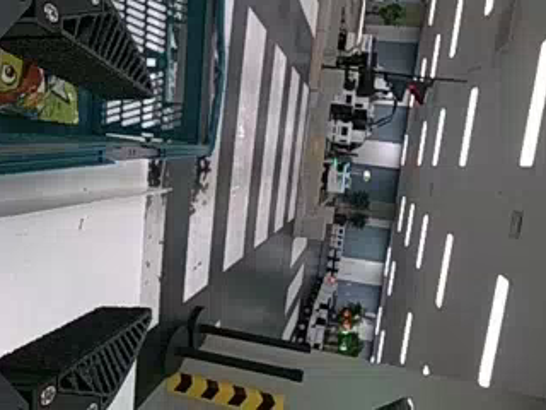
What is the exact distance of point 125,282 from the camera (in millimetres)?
586

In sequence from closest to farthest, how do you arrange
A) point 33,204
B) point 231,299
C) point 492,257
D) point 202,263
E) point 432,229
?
1. point 33,204
2. point 202,263
3. point 231,299
4. point 492,257
5. point 432,229

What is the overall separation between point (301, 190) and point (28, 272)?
6379 millimetres

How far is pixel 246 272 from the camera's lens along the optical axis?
13.290ft

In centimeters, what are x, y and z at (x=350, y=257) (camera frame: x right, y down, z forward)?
(302.4, 202.1, 1426.1)

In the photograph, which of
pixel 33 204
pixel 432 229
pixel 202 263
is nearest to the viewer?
pixel 33 204

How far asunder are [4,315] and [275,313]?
5931mm

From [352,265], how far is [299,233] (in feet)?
26.590

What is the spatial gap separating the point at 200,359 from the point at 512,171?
12.120ft

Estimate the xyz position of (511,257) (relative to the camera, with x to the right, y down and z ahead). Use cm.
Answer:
(245.0, 53.7, 367.5)

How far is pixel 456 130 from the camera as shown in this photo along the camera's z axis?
21.758 feet

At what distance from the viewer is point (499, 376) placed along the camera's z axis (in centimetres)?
352.4

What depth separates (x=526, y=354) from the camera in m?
3.079

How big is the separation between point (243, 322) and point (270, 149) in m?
1.964

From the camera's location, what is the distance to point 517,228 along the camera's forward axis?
3.582m

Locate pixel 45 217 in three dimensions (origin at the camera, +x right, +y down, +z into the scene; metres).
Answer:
(-0.253, 0.014, 0.421)

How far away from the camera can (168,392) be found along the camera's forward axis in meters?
2.493

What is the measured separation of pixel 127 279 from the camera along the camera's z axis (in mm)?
588

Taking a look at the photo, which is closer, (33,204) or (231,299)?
(33,204)

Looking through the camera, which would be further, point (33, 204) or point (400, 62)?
point (400, 62)

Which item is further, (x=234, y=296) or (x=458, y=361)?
(x=458, y=361)

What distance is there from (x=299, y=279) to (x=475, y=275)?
14.429ft

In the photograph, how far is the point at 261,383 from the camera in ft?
8.321
